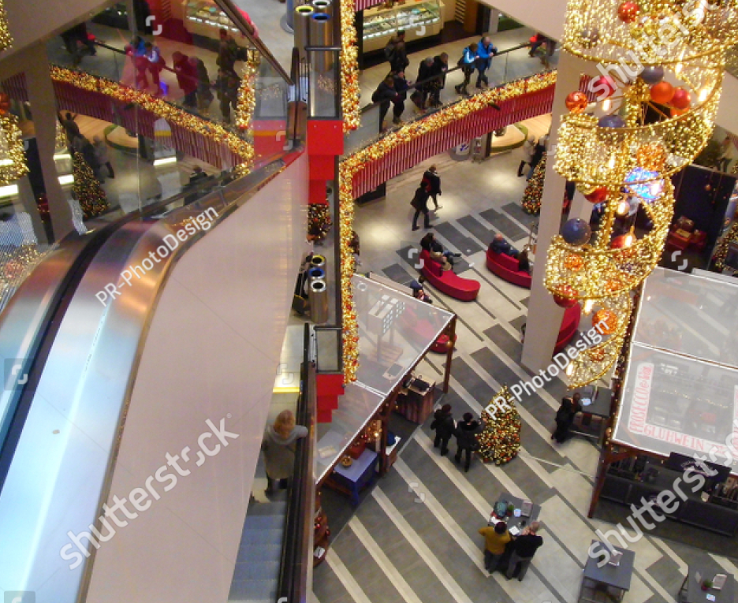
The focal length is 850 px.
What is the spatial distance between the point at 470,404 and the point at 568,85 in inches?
184

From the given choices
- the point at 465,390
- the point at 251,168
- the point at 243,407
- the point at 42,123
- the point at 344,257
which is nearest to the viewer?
the point at 42,123

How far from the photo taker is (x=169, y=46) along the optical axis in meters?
4.48

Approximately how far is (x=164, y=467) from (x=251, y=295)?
2223mm

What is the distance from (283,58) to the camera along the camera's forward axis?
10615 millimetres

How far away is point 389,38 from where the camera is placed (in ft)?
57.9

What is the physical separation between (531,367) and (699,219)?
4143 mm

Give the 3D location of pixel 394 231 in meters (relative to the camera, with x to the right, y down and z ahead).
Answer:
(0.46, -1.25, 15.24)

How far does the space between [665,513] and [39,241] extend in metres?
9.36

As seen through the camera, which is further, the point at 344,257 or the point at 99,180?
the point at 344,257

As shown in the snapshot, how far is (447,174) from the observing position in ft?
54.9

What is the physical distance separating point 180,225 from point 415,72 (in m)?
14.1

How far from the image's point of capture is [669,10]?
6171 millimetres

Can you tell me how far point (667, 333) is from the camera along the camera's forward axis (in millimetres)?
10831

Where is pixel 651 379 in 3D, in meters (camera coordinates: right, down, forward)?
(3.46, 0.96, 10.32)

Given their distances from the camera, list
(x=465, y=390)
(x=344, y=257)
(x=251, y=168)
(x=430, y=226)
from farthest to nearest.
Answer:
(x=430, y=226), (x=465, y=390), (x=344, y=257), (x=251, y=168)

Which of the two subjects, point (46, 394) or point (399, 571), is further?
point (399, 571)

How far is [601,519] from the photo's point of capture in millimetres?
10803

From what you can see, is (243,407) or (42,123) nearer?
(42,123)

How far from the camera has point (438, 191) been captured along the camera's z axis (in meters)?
15.2

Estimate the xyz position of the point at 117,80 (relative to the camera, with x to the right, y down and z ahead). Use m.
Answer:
(-1.17, -1.03, 4.04)

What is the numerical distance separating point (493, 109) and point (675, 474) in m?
7.04

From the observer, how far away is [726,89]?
10903 millimetres
